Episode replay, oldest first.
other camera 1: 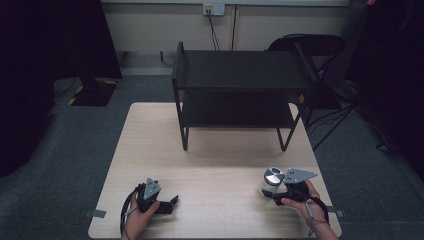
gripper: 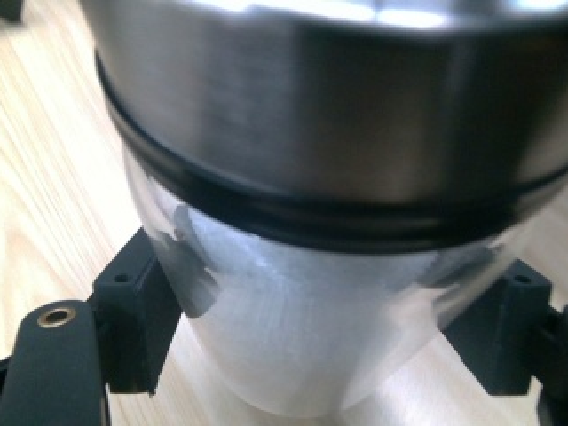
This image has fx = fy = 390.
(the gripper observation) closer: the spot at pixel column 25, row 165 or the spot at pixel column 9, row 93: The spot at pixel column 25, row 165.
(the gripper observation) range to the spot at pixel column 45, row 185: 20.7 centimetres.
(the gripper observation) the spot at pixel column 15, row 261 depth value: 17.6 centimetres.
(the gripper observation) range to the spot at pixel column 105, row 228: 19.3 centimetres.
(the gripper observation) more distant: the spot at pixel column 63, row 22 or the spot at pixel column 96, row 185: The spot at pixel column 63, row 22.
